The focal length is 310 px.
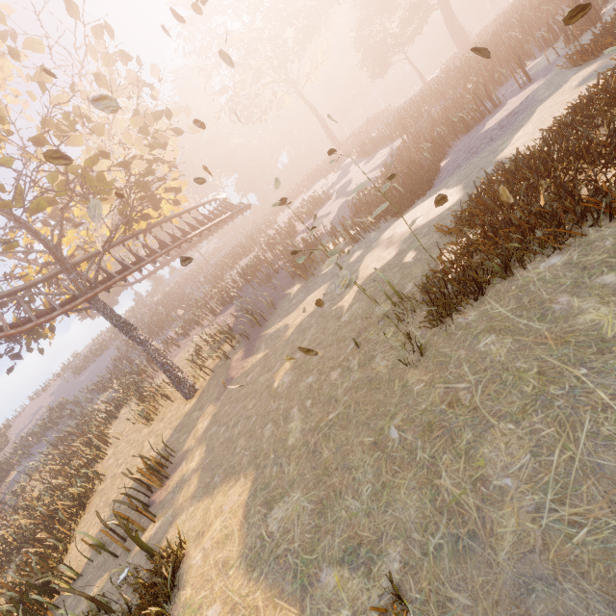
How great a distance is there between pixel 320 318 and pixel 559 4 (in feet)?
86.0

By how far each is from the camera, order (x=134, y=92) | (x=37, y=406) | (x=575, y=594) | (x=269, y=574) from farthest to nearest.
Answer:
(x=37, y=406) > (x=134, y=92) > (x=269, y=574) > (x=575, y=594)

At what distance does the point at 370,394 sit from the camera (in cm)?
506

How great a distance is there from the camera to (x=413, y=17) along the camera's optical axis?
119 ft

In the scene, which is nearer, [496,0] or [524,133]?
[524,133]

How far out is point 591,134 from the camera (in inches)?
229

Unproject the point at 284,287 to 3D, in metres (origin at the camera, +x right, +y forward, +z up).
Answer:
(-1.34, 17.56, 1.18)

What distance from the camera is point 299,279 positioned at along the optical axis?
1706 cm

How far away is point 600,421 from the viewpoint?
258 centimetres

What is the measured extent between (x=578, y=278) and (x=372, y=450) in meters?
3.31

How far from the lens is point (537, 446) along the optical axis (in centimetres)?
280

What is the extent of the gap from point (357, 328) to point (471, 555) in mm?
4858

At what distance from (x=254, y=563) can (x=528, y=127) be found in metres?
12.1

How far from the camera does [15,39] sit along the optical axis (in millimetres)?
13977

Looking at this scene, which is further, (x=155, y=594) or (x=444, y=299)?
(x=155, y=594)

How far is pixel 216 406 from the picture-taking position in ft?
39.3

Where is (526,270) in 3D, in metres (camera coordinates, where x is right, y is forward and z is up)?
(3.11, 4.37, 0.53)

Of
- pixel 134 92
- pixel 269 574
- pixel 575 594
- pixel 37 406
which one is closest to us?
pixel 575 594

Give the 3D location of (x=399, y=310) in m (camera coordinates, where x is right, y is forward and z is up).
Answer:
(1.76, 5.88, -0.05)

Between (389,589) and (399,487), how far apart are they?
0.91 metres

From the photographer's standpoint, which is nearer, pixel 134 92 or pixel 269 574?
pixel 269 574

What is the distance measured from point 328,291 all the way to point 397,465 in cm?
870

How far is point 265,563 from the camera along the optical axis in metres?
4.12
